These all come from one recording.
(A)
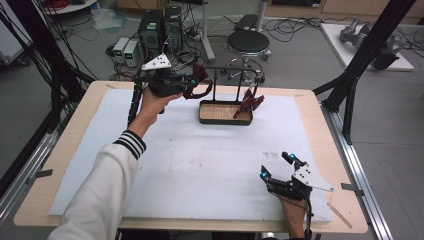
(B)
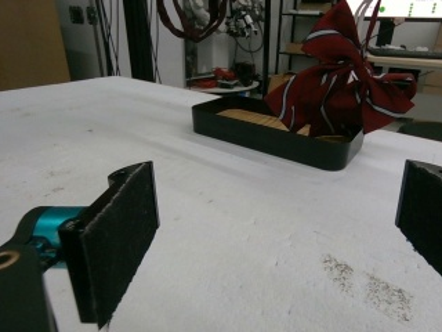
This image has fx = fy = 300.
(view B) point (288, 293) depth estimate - 16.0 centimetres
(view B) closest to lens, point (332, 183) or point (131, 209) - point (131, 209)
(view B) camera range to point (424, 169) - 8.1 centimetres
